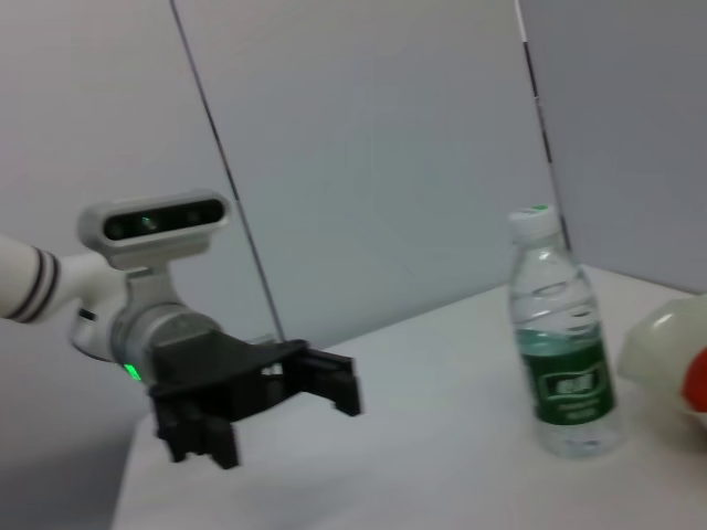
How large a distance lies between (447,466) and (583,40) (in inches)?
19.11

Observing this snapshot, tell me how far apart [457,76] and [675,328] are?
17.28 inches

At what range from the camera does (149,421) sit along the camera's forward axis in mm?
781

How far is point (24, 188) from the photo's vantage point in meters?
0.776

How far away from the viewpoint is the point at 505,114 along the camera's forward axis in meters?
0.857

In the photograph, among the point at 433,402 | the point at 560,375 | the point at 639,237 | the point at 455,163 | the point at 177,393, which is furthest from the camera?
the point at 455,163

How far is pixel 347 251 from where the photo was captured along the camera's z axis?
0.859 meters

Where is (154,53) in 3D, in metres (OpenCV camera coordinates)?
(-0.238, -0.246, 0.777)

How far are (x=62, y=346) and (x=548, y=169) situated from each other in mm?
641

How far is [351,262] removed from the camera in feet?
2.831

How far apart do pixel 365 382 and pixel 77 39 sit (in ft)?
1.642

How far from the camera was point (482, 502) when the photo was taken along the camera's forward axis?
457 mm

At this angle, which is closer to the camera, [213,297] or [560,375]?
[560,375]

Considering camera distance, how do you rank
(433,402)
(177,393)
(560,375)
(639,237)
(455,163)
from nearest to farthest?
(177,393), (560,375), (433,402), (639,237), (455,163)

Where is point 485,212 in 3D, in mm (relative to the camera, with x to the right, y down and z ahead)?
(164, -71, 879)

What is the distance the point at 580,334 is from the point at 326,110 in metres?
0.480

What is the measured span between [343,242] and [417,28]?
27.7 cm

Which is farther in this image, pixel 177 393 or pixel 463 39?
pixel 463 39

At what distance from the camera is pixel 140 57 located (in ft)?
2.544

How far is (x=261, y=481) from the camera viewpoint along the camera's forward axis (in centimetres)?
56.8

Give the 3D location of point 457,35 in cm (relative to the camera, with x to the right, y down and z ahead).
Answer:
(11.9, -28.4, 82.8)

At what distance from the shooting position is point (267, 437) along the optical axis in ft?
2.127

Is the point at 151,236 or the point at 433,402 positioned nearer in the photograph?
the point at 151,236
